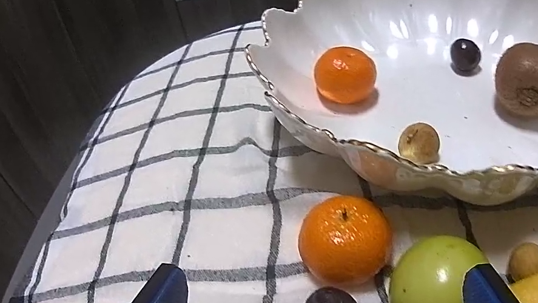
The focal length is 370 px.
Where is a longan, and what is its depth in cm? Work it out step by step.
Location: (420, 141)
Opposite edges: (398, 143), (440, 143)
Apparent size = 440 - 398 = 42 px
True size ≈ 2.7 cm
Distance = focal length × true size / apparent size = 370 × 2.7 / 42 = 23.8 cm
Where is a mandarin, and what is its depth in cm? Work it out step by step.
Location: (344, 75)
Opposite edges: (313, 78), (376, 78)
Apparent size = 376 - 313 = 63 px
True size ≈ 4.7 cm
Distance = focal length × true size / apparent size = 370 × 4.7 / 63 = 27.6 cm
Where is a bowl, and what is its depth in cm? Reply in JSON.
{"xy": [451, 141], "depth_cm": 24.8}
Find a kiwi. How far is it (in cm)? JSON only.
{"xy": [530, 79], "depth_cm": 22.6}
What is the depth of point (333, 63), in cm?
26.4
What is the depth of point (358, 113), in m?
0.280
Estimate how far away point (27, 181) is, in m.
0.737
